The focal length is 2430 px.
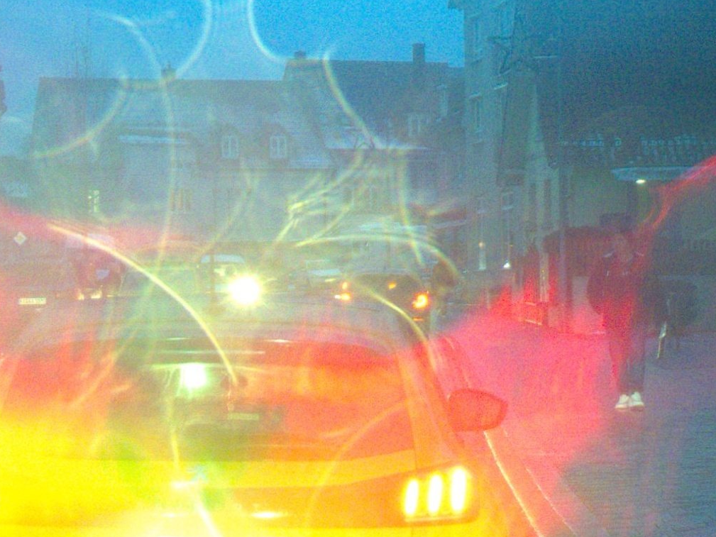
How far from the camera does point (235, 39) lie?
6074mm

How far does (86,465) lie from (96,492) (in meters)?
0.07

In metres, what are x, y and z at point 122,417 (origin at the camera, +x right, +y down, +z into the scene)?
(-0.59, 0.37, 6.07)

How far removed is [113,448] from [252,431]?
0.36 meters

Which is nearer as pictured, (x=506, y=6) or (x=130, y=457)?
(x=130, y=457)

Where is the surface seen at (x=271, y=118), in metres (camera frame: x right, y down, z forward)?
(-0.21, -0.37, 6.01)

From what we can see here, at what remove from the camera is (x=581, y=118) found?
6157 cm

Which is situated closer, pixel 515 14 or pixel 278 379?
pixel 278 379

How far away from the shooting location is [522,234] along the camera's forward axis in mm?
78193

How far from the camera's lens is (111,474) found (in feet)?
20.0

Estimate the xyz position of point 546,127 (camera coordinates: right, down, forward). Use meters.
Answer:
(5.22, -3.89, 67.47)

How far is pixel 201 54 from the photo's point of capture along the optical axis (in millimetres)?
5990

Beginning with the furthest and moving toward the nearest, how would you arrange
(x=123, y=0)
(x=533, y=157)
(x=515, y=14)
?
(x=515, y=14)
(x=533, y=157)
(x=123, y=0)

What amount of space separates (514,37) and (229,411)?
73038mm

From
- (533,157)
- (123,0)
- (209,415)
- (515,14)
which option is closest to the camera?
(123,0)

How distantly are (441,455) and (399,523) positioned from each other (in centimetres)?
28

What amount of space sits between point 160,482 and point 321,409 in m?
0.45

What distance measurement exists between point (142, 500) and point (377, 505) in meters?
0.59

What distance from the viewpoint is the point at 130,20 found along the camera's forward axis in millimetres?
6049

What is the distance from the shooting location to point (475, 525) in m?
6.27

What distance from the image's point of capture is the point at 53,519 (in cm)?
601

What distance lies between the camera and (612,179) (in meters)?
60.9

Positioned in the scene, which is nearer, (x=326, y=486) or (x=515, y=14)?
(x=326, y=486)
